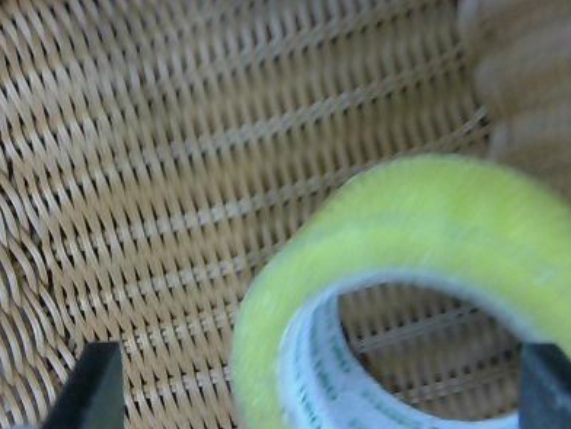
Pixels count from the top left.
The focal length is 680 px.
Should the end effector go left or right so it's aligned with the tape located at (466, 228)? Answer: right
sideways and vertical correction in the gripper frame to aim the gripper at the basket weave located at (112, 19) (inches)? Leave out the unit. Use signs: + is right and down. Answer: [-2.7, -3.3]
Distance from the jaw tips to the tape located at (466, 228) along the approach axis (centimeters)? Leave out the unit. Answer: 2.4
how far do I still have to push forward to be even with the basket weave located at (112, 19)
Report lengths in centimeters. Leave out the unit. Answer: 9.9
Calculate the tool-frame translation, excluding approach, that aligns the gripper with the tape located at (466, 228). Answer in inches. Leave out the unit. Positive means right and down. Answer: [1.6, -1.0]
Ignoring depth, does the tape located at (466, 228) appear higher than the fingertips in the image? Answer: yes
